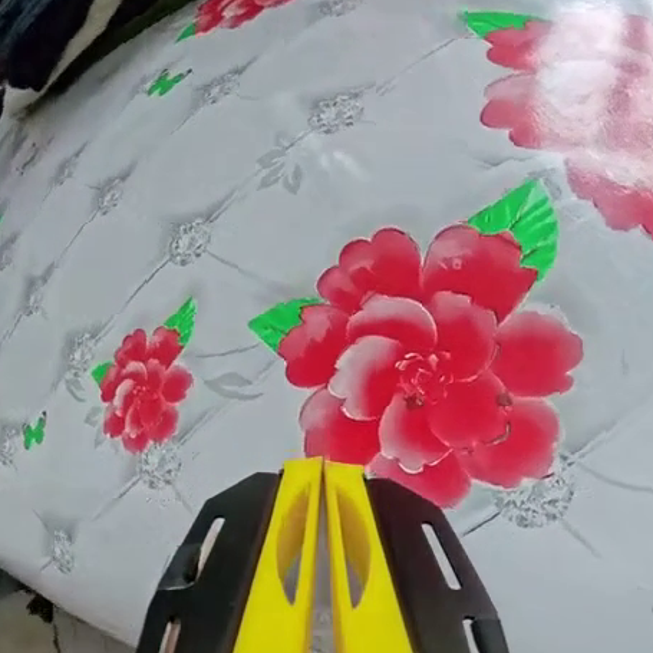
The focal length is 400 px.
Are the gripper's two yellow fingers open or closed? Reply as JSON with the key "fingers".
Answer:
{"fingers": "closed"}
How far is point (207,164) located from the floral bed cover seen at (616,366)? Tell me briefly.
Answer:
My estimate is 10.5 in.
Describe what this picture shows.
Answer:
A gripper with yellow and black fingers is held over a shiny pale grey cover printed with red flowers, green leaves and a tufted diamond pattern, with some dark material at the top left.
Identify whichever of point (607,280) and point (161,180) lies farther from the camera. Tell me briefly.
Answer:
It's point (161,180).
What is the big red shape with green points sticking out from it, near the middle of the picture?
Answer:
It is a printed red flower with green leaves.
Farther one, the floral bed cover seen at (616,366) or point (485,139)? Tell me briefly.
Answer:
Point (485,139) is deeper.
